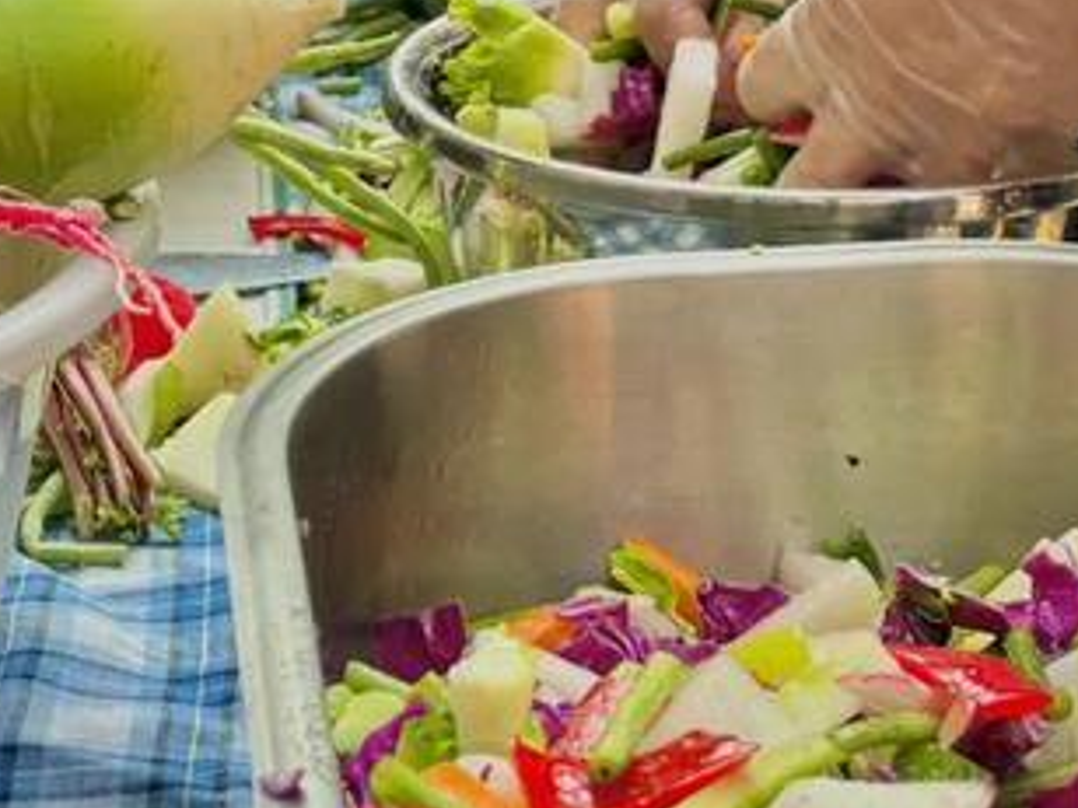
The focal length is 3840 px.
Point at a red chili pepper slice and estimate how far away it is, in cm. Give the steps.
Pixel: (628, 788)
Edges: (526, 802), (750, 757)
Size in the image = √((750 − 526)² + (802 − 757)²) = 228 px
Real size ≈ 5.3 cm
Distance from the camera = focal length × real size / size in the image = 3840 × 5.3 / 228 = 89.3 cm
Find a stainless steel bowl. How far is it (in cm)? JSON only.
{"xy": [715, 218], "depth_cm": 109.9}
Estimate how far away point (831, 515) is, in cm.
106.6
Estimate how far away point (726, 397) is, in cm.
106.0
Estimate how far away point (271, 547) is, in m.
0.890
